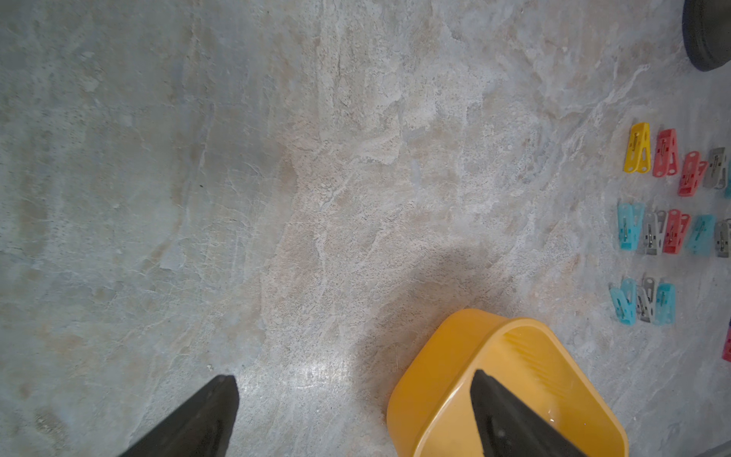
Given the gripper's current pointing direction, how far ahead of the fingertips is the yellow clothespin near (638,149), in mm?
257
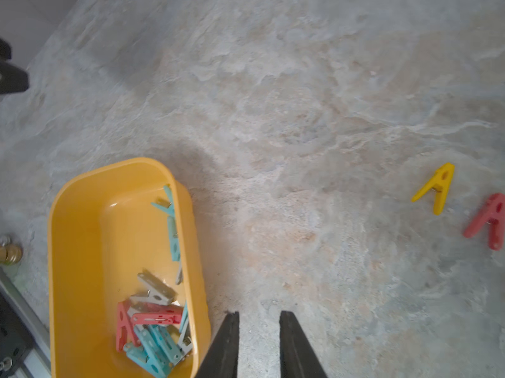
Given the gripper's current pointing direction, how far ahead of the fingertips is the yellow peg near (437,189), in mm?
162
